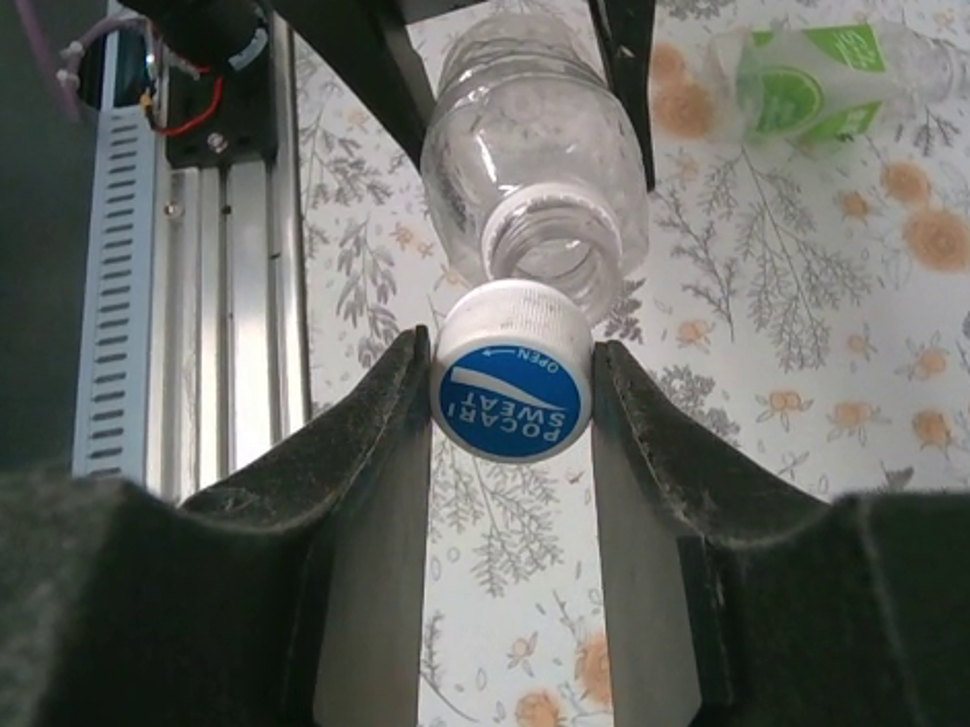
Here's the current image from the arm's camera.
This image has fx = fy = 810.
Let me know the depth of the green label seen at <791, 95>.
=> about 469 mm
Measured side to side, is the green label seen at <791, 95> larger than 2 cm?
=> yep
